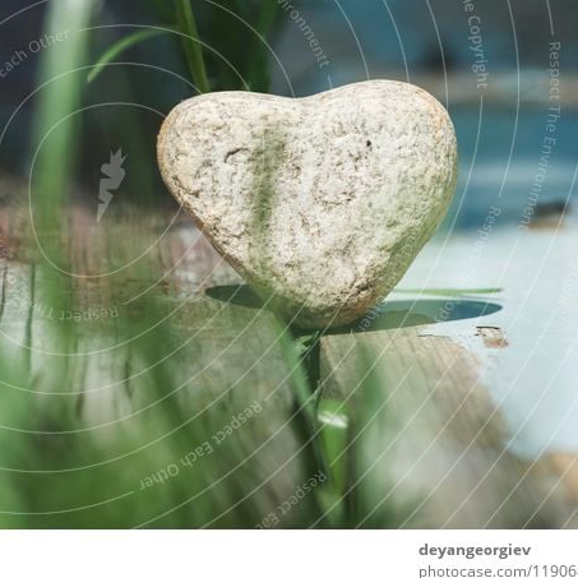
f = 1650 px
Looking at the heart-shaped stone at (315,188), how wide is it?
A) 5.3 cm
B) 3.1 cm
A
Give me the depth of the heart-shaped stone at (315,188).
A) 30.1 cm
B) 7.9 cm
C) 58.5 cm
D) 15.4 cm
A
